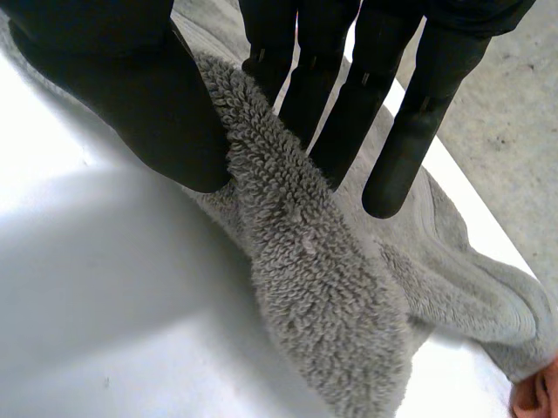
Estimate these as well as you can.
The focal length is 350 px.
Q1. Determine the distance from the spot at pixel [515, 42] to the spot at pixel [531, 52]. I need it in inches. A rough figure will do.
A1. 1 inch or so.

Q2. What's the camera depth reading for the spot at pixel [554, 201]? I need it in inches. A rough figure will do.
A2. Depth: 21 inches.

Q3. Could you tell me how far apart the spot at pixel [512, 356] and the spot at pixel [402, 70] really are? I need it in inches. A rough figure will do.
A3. Roughly 21 inches in a straight line.

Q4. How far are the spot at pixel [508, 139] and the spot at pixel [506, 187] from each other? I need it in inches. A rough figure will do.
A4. roughly 3 inches

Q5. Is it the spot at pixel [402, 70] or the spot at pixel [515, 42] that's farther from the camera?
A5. The spot at pixel [402, 70], it's more distant.

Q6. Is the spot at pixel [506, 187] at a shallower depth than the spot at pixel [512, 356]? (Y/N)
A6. N

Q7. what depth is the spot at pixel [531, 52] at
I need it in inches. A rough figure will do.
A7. I'd say 21 inches.

